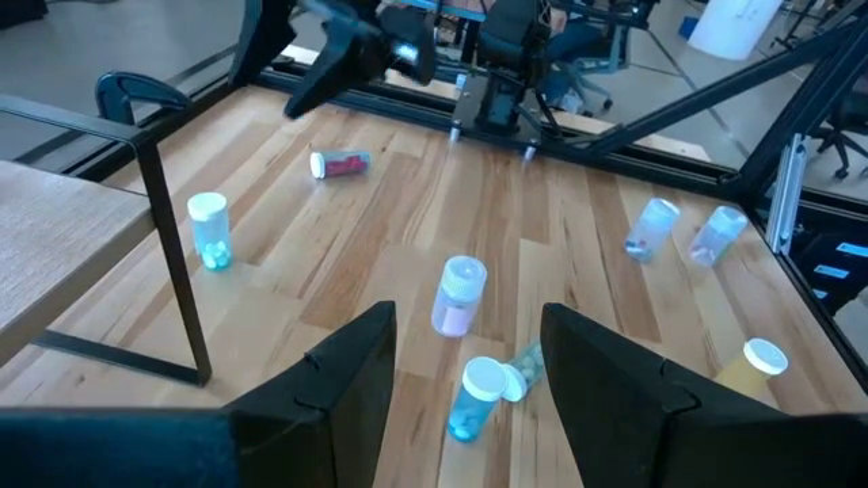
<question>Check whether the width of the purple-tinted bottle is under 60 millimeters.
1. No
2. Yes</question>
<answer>2</answer>
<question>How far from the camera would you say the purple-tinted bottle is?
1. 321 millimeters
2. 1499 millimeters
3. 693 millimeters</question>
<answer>1</answer>
